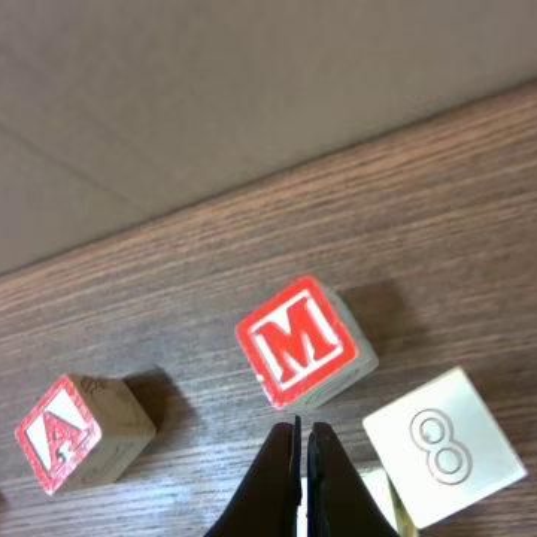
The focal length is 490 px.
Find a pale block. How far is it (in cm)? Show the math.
Pixel: (451, 461)
Endpoints: (389, 476), (494, 419)
Apparent span = √((494 - 389)² + (476 - 419)²) = 119 px
Physical span ≈ 3.0 cm
Depth = focal length · physical span / apparent span = 490 · 3.0 / 119 = 12.4 cm
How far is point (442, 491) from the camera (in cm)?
11.9
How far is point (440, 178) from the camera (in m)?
0.17
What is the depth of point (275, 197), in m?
0.20
